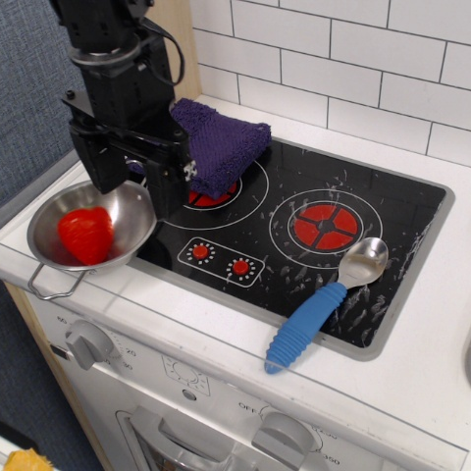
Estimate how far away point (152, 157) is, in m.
0.35
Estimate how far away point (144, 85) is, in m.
0.35
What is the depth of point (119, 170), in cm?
41.7
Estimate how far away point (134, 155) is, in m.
0.37
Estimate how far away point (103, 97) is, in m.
0.34
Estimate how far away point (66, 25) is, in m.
0.32
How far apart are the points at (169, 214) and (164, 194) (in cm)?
1.9
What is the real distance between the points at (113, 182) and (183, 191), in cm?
5.9
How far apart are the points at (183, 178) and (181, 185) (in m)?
0.03
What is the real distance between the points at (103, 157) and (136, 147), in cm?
4.4
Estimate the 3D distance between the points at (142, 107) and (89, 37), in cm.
5.1
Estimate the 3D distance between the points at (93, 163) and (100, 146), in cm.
1.2
